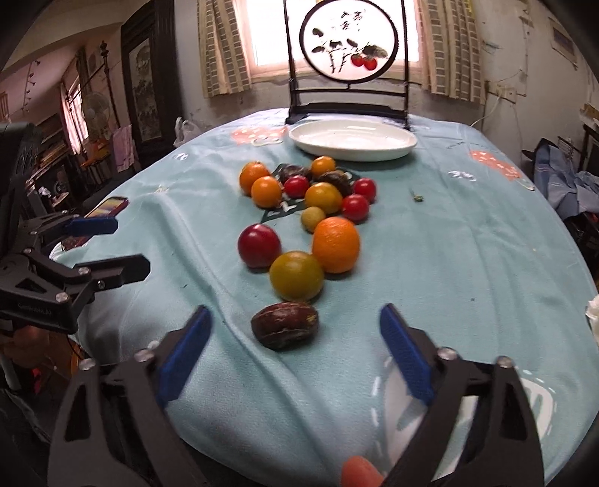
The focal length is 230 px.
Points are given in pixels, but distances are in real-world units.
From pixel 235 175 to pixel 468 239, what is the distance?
1.136ft

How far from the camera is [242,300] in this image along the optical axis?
0.580 ft

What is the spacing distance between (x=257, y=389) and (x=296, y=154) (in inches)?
14.94

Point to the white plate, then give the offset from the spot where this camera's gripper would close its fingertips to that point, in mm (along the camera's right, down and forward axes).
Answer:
(352,142), offset (113, -248, 303)

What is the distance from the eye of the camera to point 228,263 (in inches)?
8.30

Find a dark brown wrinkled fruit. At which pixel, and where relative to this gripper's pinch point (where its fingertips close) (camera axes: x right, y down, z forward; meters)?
(284,325), offset (-0.008, 0.008, -0.006)

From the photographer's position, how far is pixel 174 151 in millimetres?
527

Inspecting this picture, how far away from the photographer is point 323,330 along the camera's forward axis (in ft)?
0.480

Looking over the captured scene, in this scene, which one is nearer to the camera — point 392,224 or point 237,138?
point 392,224

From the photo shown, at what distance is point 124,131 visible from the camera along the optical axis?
137.2cm

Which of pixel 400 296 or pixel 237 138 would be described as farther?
pixel 237 138

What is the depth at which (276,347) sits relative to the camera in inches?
5.12

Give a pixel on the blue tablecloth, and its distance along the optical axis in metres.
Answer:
[467, 262], 0.172 metres

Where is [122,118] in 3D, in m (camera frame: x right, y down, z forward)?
(-1.574, -1.140, 1.401)

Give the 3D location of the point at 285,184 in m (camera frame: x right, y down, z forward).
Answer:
(-0.014, -0.076, 0.284)

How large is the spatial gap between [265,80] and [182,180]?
3.793 ft

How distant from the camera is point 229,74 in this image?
41.52 inches

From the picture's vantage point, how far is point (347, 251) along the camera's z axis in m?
0.167

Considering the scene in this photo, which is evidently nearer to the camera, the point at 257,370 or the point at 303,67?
the point at 257,370

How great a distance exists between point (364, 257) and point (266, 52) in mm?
1532
